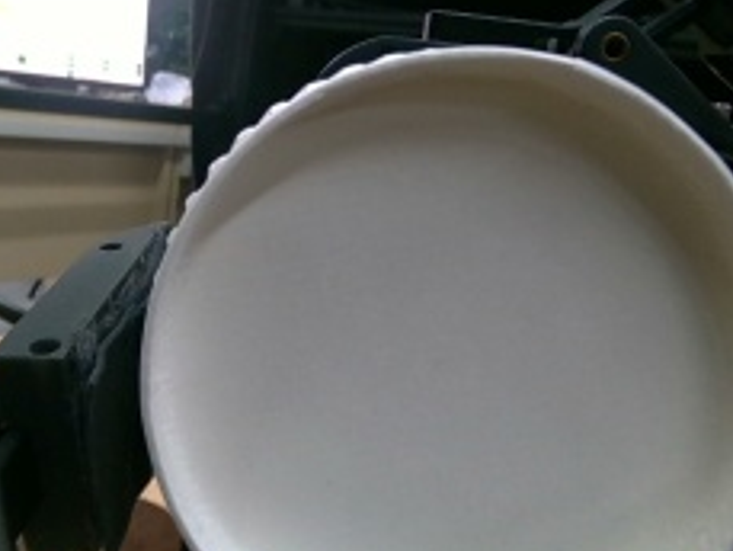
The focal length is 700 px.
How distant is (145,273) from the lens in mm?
92

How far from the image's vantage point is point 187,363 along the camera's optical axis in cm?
7.9

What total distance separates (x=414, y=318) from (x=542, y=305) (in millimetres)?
15

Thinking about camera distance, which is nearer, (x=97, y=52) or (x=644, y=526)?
(x=644, y=526)

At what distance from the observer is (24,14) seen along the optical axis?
1.804 m

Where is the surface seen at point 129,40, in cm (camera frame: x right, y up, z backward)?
(-70.9, 70.5, -202.6)

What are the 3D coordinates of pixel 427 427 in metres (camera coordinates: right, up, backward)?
(0.007, -0.018, -0.081)

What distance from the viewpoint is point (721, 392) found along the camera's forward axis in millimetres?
80

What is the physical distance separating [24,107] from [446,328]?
5.480 ft

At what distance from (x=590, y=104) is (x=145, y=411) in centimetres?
6.0

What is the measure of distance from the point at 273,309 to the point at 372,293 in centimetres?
1.2

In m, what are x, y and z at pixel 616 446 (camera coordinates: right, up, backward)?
(0.029, -0.020, -0.081)

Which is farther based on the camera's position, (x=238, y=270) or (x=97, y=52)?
(x=97, y=52)

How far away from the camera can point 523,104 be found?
0.256 ft

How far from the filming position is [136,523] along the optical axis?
315 millimetres

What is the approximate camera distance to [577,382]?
8.2 cm

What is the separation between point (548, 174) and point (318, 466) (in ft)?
0.141

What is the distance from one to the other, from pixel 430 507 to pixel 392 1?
148.8 cm

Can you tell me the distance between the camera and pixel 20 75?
6.039 ft

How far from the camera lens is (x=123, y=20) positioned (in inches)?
78.55

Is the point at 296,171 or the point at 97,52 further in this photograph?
the point at 97,52
